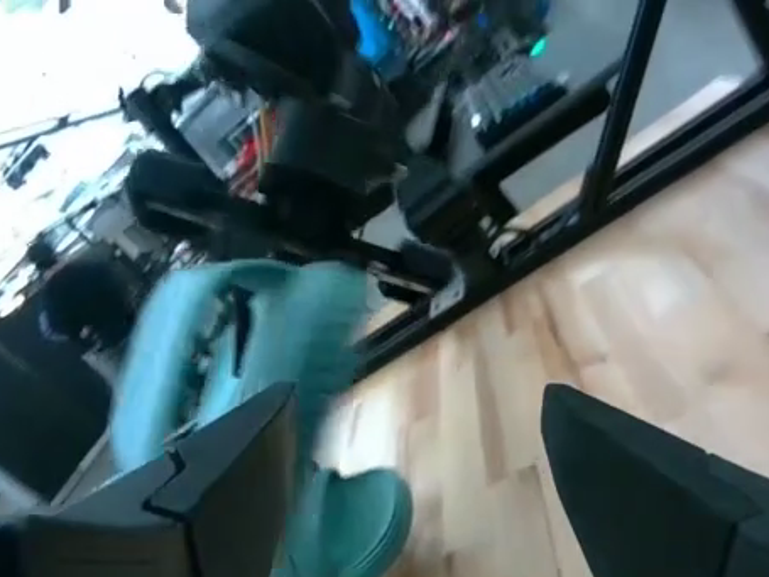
Question: How far in the gripper's pointing direction does the teal-green rubber slide lie beyond the fingertips? Report lengths in inches. Roughly is fine.
Answer: 4

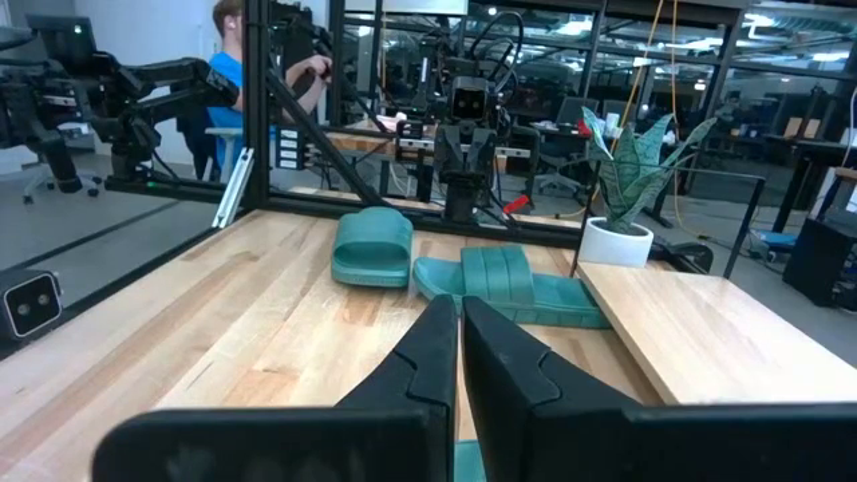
Question: How far in the gripper's pointing direction does the teal-green rubber slide at (370, 263) lie beyond the fingertips? Report lengths in inches. Roughly is fine.
Answer: 16

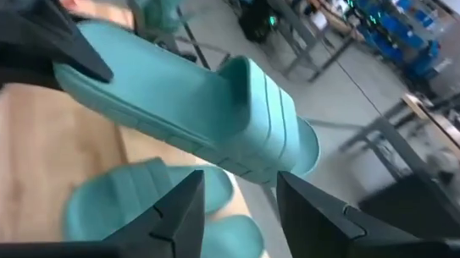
Question: How far in the gripper's pointing direction does the slide at (219, 113) lie beyond the fingertips? Report lengths in inches. Roughly is fine.
Answer: 5

